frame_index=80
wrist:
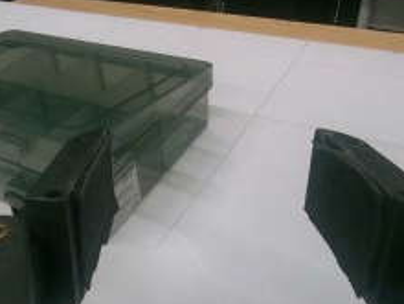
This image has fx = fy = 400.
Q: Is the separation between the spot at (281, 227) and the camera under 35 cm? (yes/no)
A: Yes.
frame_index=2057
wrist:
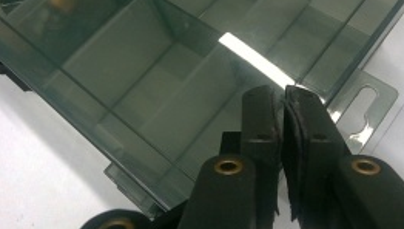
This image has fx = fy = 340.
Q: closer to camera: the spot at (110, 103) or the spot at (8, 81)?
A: The spot at (110, 103).
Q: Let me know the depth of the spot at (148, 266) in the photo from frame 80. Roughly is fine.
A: Maybe 20 cm.
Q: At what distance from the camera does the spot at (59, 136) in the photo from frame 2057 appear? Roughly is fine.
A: The camera is 19 cm from the spot at (59, 136) in the photo from frame 2057.
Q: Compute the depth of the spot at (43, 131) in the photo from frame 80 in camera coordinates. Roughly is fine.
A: Its depth is about 18 cm.
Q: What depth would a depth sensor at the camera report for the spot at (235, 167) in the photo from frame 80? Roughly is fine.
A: Roughly 26 cm from the viewpoint.
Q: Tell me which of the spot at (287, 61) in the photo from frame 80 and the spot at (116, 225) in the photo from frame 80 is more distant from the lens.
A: The spot at (287, 61) in the photo from frame 80, I'd say.
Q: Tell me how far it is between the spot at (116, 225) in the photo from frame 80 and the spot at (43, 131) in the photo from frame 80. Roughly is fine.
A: Approximately 7 cm.
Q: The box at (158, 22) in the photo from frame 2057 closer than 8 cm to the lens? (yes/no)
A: No.
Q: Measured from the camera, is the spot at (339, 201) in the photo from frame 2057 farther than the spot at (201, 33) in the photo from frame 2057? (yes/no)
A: No.
